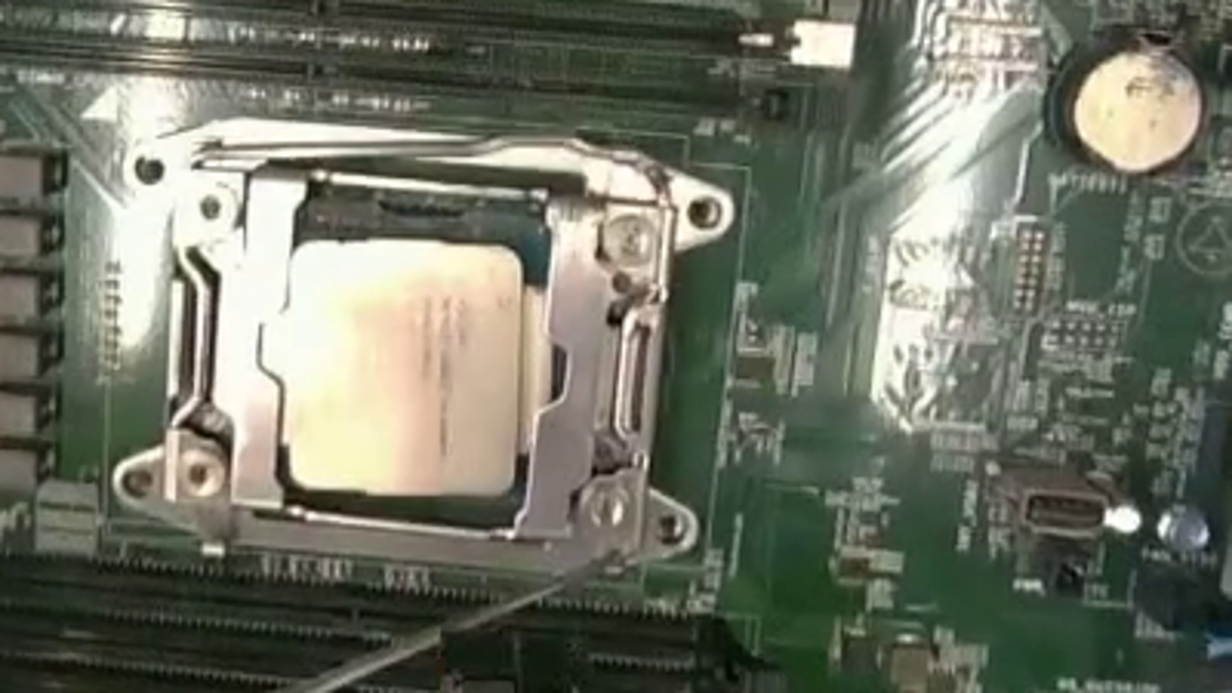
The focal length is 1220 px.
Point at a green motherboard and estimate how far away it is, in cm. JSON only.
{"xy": [934, 263], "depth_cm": 20.8}
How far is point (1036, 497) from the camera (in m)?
0.202
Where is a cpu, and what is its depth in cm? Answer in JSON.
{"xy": [401, 361], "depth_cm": 20.6}
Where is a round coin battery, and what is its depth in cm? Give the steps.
Position in the image: (1134, 106)
Edge pixels: (1057, 109), (1205, 109)
Size in pixels = 1205 - 1057 = 148 px
Real size: about 2.3 cm
Depth = focal length * real size / size in pixels = 1220 * 2.3 / 148 = 19.0 cm
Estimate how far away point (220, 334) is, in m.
0.209
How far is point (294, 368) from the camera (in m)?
0.208
